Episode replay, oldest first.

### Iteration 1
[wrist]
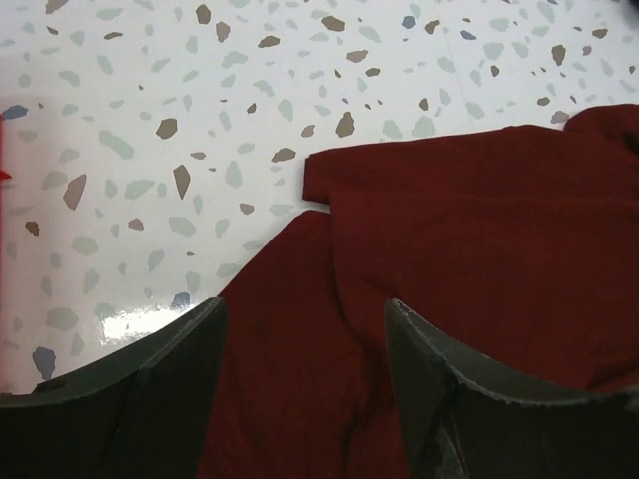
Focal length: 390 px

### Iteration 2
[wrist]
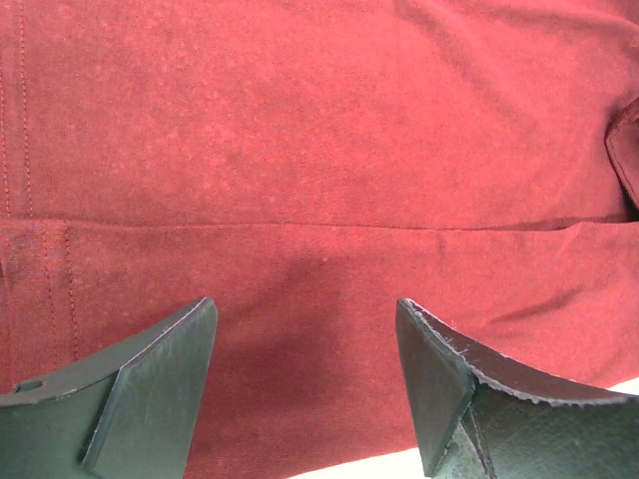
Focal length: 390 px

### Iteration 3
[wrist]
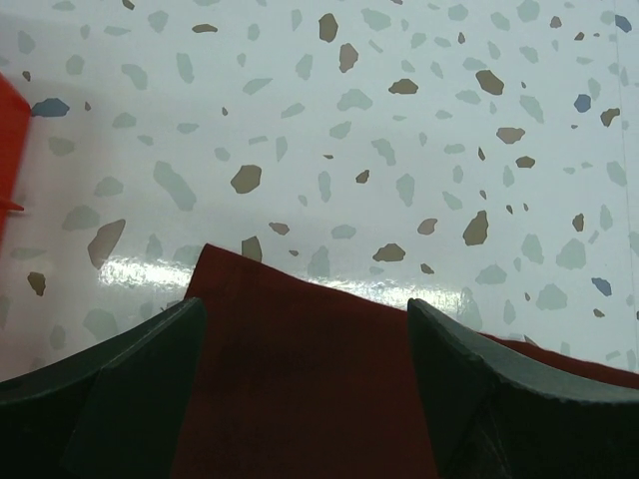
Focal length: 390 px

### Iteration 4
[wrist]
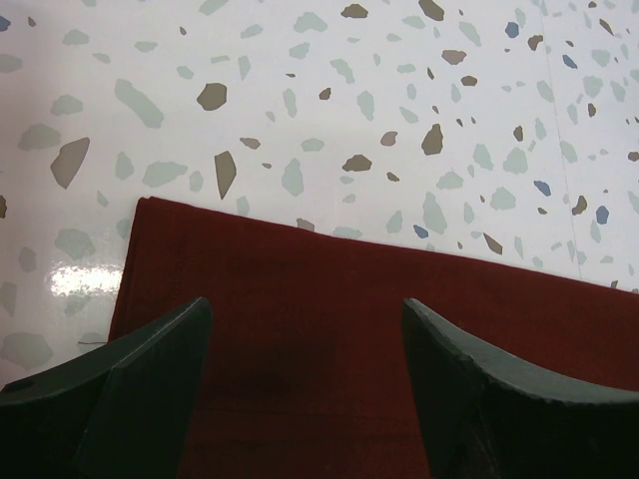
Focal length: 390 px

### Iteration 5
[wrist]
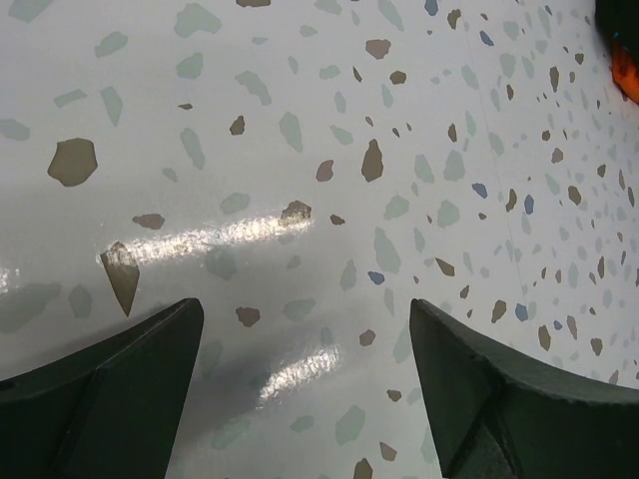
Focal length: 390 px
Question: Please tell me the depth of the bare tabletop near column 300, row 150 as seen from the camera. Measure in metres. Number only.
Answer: 0.191

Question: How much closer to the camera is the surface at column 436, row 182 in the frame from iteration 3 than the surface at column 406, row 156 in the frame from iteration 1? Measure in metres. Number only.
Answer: 0.072

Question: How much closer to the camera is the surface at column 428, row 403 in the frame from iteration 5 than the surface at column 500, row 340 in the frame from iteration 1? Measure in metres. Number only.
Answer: 0.156

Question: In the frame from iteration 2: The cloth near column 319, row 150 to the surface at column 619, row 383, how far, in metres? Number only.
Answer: 0.248

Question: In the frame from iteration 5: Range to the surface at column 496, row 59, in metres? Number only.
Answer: 0.288

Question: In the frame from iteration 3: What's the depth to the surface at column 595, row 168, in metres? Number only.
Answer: 0.260

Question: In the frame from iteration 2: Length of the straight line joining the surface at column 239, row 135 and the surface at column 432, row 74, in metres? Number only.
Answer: 0.118

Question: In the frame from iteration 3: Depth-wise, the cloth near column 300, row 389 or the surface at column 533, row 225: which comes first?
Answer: cloth near column 300, row 389

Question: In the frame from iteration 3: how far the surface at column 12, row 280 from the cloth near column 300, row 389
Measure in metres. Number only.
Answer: 0.151

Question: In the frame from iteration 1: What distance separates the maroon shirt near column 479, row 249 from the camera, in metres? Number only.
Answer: 0.295

